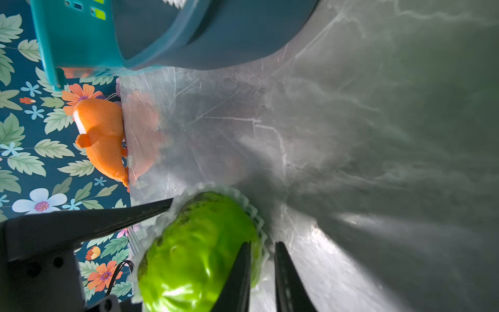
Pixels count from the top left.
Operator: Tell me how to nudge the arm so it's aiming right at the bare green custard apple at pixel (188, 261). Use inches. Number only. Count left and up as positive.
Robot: (1.5, -0.2)
